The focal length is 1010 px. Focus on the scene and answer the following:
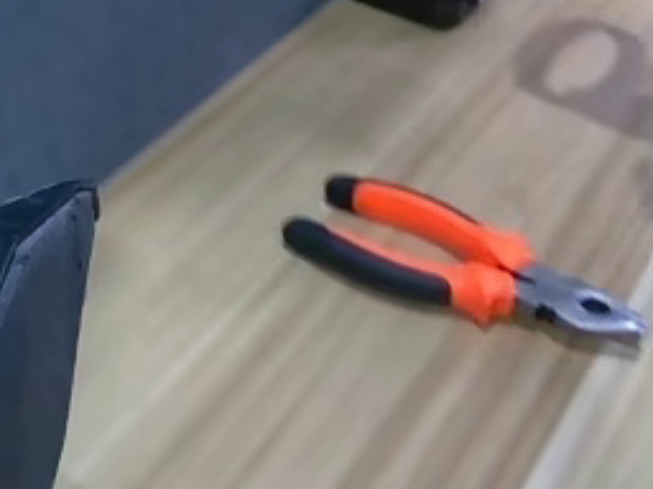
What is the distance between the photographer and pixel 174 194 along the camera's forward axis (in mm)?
471

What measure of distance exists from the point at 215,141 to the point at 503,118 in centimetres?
14.9

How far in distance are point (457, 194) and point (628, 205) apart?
8.0 cm

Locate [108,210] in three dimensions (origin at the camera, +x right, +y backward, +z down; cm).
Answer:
(-10.1, -46.3, -1.7)

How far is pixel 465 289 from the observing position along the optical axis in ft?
1.369

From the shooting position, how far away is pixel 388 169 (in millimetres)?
488

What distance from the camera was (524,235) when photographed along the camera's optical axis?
0.458 meters

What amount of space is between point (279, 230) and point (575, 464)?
16.4 centimetres

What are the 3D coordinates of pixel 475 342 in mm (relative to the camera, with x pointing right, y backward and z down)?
(60, -415, 39)

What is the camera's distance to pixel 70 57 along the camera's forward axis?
1.359ft

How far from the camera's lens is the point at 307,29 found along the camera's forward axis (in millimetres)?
572

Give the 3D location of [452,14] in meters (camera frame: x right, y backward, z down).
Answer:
(0.071, -0.566, -0.132)

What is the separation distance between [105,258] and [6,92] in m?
0.088

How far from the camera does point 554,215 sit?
1.538 feet

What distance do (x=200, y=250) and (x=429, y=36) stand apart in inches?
8.21

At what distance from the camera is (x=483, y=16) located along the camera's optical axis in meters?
0.588

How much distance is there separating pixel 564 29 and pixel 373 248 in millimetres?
229

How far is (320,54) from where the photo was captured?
554 millimetres
